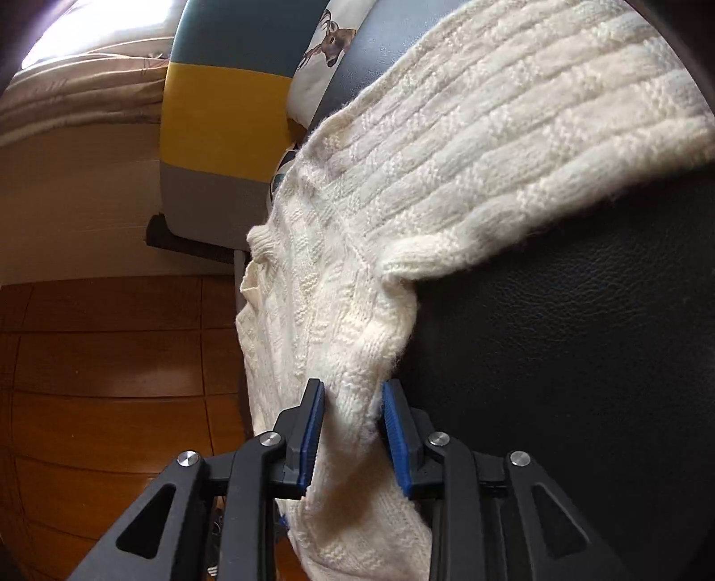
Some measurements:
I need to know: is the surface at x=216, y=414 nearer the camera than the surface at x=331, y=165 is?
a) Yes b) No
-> b
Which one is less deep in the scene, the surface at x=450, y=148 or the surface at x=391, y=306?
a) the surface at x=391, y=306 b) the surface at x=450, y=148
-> b
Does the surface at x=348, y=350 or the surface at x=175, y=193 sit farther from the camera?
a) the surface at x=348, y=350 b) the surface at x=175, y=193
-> b
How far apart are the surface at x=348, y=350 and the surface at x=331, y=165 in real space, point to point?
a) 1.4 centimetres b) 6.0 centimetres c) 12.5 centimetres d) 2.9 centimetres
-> c
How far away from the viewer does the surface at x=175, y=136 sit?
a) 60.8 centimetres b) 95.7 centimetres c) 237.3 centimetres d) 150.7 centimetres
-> a
